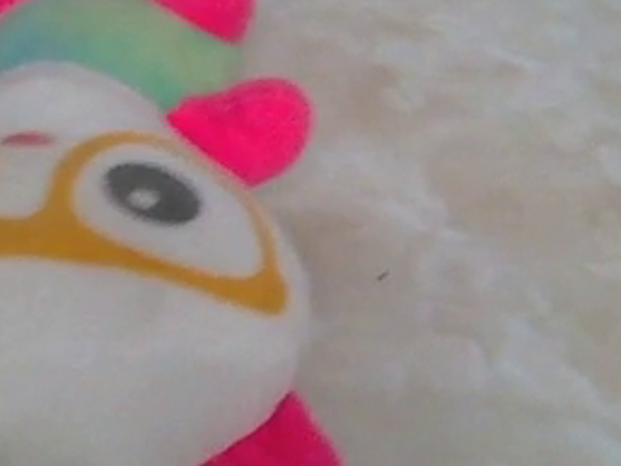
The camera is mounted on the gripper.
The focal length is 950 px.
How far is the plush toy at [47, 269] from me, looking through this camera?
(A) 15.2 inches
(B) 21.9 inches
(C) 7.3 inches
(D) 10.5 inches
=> (C) 7.3 inches
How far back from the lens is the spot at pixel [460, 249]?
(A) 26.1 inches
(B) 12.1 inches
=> (B) 12.1 inches
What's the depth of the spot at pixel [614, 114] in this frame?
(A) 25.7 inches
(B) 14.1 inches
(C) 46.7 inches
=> (B) 14.1 inches
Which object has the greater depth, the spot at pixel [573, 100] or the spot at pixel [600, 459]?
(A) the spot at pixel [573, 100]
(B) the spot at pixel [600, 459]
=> (A) the spot at pixel [573, 100]
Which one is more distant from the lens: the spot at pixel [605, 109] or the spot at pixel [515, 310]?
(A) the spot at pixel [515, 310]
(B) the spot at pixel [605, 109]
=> (B) the spot at pixel [605, 109]
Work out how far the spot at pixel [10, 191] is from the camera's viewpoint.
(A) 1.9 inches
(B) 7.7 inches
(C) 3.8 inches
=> (B) 7.7 inches
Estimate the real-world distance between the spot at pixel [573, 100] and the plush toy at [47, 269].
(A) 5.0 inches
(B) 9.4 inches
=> (B) 9.4 inches
